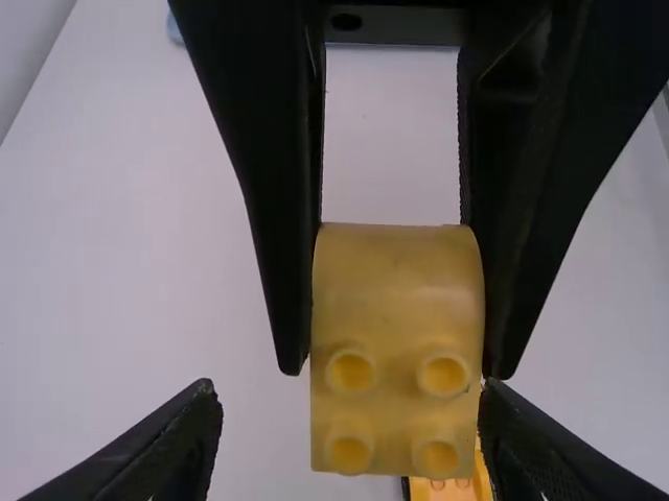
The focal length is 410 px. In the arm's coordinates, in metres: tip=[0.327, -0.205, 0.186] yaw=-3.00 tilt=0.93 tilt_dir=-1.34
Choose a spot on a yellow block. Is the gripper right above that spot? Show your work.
Yellow block: pixel (398, 320)
Spot straight below the gripper: (345, 402)
Gap right in the picture: about 0.013 m
Gap up in the picture: about 0.009 m
Picture right, in the arm's axes = (cos(yaw), sin(yaw)) = (cos(-3.00), sin(-3.00)) = (-0.990, -0.141)
Picture up, in the arm's axes = (-sin(yaw), cos(yaw)) = (0.141, -0.990)
Move = gap right * picture right + gap up * picture up = 0.013 * (-0.990, -0.141) + 0.009 * (0.141, -0.990) = (-0.012, -0.011) m
Goal = tip + move = (0.327, -0.205) + (-0.012, -0.011) = (0.315, -0.216) m
Distance to move = sqrt((-0.012)^2 + (-0.011)^2) = 0.016 m
Lined up (within 0.02 m)? 0.016 < 0.02, so yes
